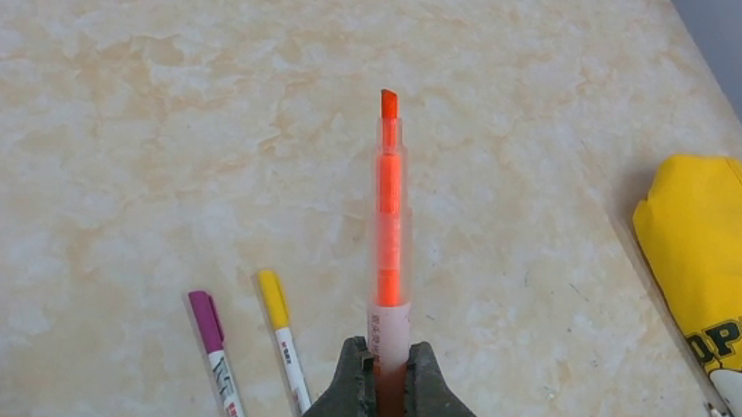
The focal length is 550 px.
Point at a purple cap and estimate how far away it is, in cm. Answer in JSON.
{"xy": [201, 302], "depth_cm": 35.0}
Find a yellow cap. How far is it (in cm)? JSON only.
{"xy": [276, 302], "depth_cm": 36.9}
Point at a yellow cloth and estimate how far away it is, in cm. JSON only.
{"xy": [739, 267], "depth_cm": 50.2}
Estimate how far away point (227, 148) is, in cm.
40.0
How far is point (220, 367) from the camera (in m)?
0.343
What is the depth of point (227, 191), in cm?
39.0
